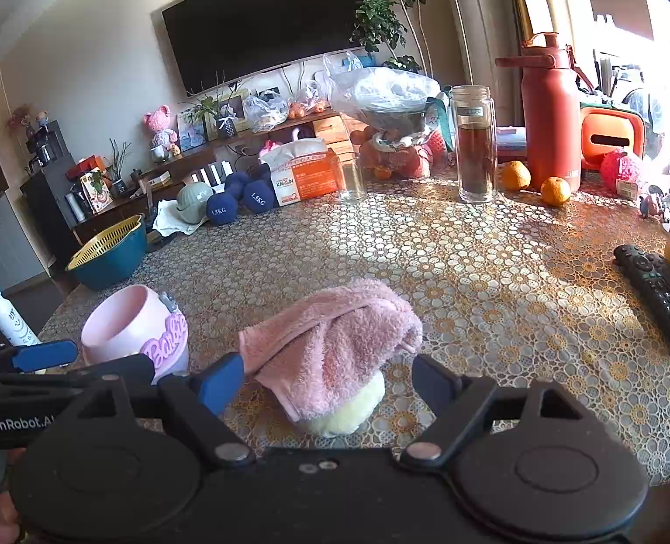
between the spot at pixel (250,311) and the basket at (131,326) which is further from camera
the spot at pixel (250,311)
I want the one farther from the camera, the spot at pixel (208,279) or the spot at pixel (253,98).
the spot at pixel (253,98)
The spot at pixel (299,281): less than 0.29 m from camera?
no
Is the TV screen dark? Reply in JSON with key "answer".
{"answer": "yes"}
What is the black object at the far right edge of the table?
A remote control
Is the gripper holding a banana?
No, it isn't.
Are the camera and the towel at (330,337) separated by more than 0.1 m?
yes
